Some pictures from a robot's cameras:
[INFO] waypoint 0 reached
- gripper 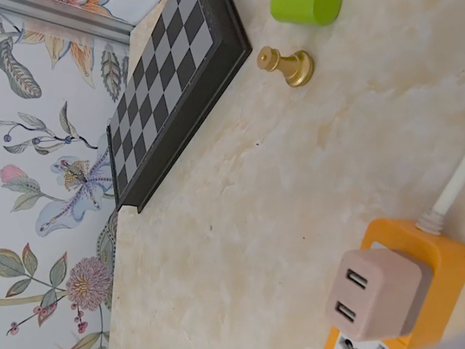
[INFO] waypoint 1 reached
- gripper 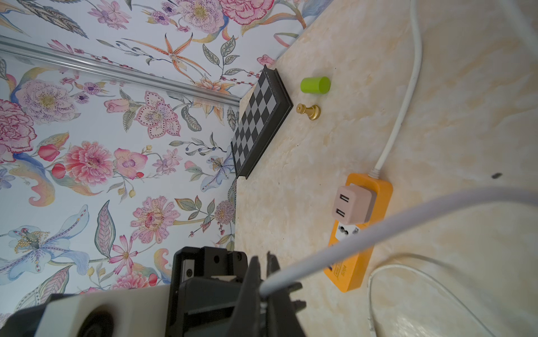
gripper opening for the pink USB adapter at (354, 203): 51 millimetres
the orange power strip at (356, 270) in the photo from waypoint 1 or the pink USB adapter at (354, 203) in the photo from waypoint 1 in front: the pink USB adapter
